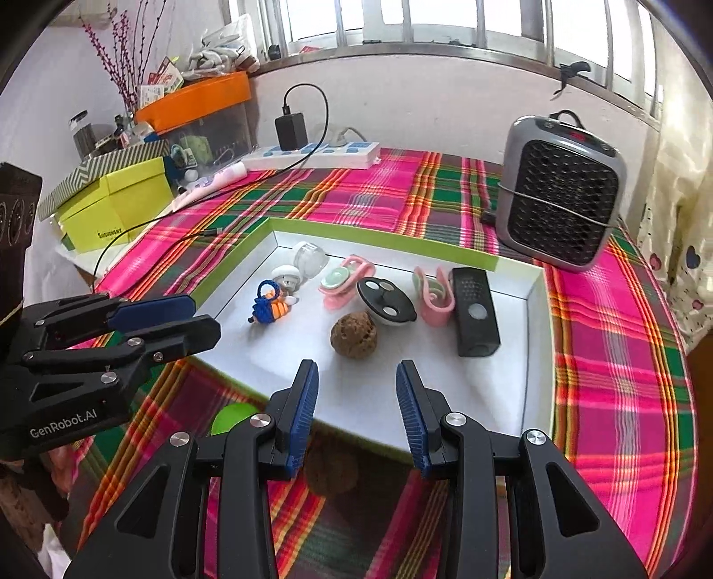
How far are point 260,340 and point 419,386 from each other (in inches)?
5.19

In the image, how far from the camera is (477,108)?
38.8cm

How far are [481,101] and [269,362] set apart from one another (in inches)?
21.52

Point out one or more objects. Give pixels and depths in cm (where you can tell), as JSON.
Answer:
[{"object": "yellow box", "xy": [116, 201]}, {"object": "black remote", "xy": [475, 310], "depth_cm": 16.3}, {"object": "walnut", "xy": [353, 334], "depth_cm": 15.8}, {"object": "grey fan heater", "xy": [559, 194], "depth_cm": 16.5}, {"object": "black disc", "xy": [386, 303], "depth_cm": 17.8}, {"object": "blue-and-orange knotted toy", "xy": [268, 304], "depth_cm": 19.1}]

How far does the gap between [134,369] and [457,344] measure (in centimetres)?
17.6

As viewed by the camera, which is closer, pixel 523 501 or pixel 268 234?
pixel 523 501

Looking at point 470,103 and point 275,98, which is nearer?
point 470,103

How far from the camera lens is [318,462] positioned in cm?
11.5

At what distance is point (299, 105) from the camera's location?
0.50m

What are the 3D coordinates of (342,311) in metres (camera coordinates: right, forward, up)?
(-0.009, 0.201, -0.009)

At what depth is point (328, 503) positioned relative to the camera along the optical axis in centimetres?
11.5

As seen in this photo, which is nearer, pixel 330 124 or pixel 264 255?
pixel 264 255

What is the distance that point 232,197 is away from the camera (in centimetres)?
37.4

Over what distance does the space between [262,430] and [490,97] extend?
1.900 feet

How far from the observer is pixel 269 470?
0.06 metres

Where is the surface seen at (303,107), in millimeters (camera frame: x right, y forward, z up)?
(-114, 499, 432)

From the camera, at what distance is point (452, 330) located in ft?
0.59

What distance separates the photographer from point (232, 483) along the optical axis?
0.05 metres
